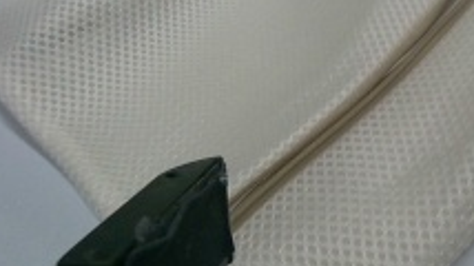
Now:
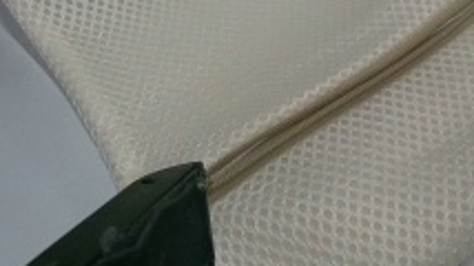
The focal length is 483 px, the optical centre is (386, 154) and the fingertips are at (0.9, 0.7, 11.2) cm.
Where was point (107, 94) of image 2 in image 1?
[105, 173]
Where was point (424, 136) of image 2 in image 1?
[392, 165]
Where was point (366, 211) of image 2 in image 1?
[346, 242]
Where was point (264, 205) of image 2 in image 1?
[254, 250]
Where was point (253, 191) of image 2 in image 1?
[244, 240]
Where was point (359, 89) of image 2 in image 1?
[330, 131]
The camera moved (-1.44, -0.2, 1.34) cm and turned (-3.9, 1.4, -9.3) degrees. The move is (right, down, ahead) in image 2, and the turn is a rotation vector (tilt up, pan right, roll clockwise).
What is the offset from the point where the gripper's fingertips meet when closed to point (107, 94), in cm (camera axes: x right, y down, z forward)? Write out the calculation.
Match in image 1: (105, 173)
Lens distortion: small
Without the rotation = (105, 173) rotated by (3.9, -1.4, 9.3) degrees = (91, 93)
Disparity in x = 91 − 107 = -16 px
Pixels from centre = 91 − 386 = -295 px
Depth = (focal length × move right − pixels from centre × move ahead) ÷ disparity = (483 × (-1.44) − (-295) × 1.34) ÷ (-16) = (-695.52 − (-395.3)) ÷ (-16) = -300.22 ÷ (-16) = 18.8 cm
Right of the camera ≈ -11.0 cm
Down from the camera ≈ -2.4 cm
Offset = (right, down, depth) − fingertips = (-11.0, -2.4, 18.8) − (0.9, 0.7, 11.2) = (-11.9, -3.1, 7.6) cm
Would the fingertips close on that exact spot? no
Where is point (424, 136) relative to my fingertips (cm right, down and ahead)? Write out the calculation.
Match in image 1: (392, 165)
Lens distortion: small
Without the rotation = (392, 165) rotated by (3.9, -1.4, 9.3) degrees = (381, 132)
Disparity in x = 381 − 424 = -43 px
Pixels from centre = 381 − 386 = -5 px
Depth = (focal length × move right − pixels from centre × move ahead) ÷ disparity = (483 × (-1.44) − (-5) × 1.34) ÷ (-43) = (-695.52 − (-6.7)) ÷ (-43) = -688.82 ÷ (-43) = 16.0 cm
Right of the camera = (x − centre x) × depth ÷ focal length = (424 − 386) × 16.0 ÷ 483 = 1.3 cm
Down from the camera = (y − centre y) × depth ÷ focal length = (136 − 154) × 16.0 ÷ 483 = -0.6 cm
Offset = (right, down, depth) − fingertips = (1.3, -0.6, 16.0) − (0.9, 0.7, 11.2) = (0.4, -1.3, 4.8) cm
Would the fingertips close on that exact spot? no
